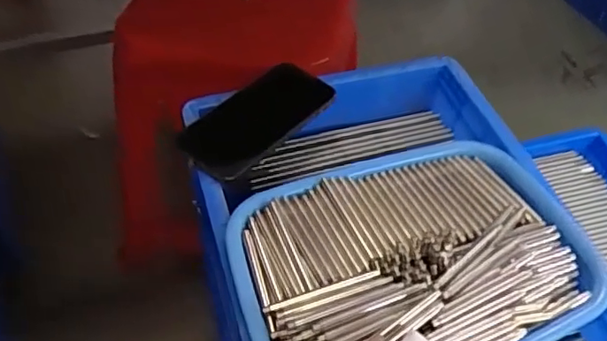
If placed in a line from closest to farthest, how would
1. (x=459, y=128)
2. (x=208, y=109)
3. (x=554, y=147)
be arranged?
1. (x=208, y=109)
2. (x=459, y=128)
3. (x=554, y=147)

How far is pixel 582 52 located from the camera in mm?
1443

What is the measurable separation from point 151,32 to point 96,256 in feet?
1.563

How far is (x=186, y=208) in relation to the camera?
0.959 m

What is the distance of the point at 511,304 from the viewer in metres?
0.420

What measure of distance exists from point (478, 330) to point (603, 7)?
135.7 cm

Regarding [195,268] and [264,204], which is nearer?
[264,204]

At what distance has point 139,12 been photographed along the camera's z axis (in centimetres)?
73.3

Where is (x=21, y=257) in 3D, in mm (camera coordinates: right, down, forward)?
(-486, 150, 980)

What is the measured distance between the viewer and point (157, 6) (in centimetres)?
72.9

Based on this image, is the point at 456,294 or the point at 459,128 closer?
the point at 456,294

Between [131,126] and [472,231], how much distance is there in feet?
1.838

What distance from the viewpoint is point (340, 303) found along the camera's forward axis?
416 millimetres

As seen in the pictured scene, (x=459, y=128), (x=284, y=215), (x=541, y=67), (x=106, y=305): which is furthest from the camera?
(x=541, y=67)

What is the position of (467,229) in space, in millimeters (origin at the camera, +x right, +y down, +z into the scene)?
(142, 51, 491)

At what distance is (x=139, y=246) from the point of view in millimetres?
1014

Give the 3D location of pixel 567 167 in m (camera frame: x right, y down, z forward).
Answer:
(0.387, -0.005, 0.834)

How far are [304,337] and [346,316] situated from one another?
0.033 metres

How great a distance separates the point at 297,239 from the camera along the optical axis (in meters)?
0.464

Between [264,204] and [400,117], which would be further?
[400,117]

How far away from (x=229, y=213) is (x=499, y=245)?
0.225m

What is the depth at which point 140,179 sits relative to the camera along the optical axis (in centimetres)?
94.0

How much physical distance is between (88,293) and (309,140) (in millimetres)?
600
